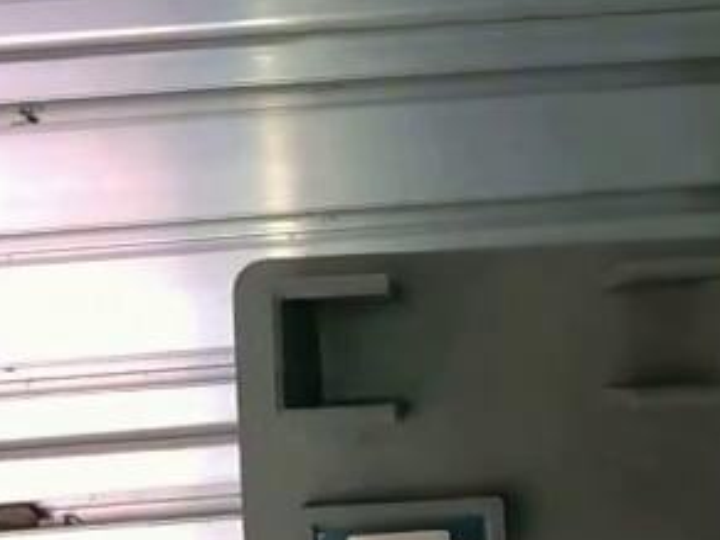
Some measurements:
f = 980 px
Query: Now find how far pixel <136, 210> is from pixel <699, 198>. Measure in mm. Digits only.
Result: 169
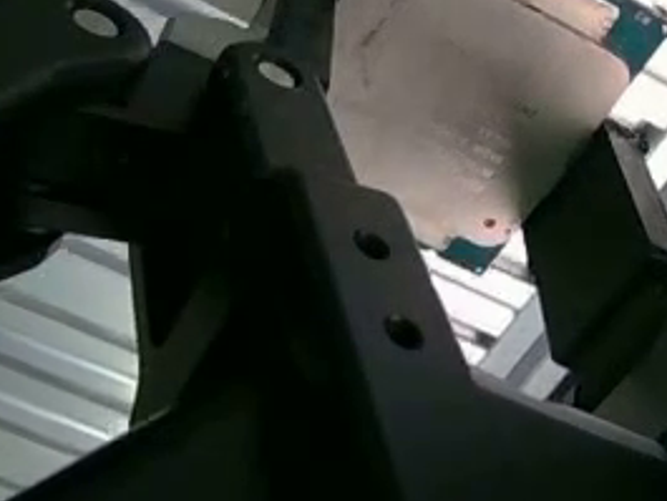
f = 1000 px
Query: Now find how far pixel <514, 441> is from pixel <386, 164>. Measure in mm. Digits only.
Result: 74
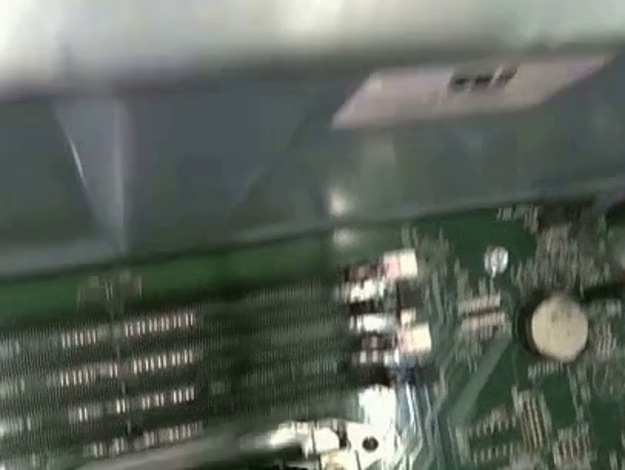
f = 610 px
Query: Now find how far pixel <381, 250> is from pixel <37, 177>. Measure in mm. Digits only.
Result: 120
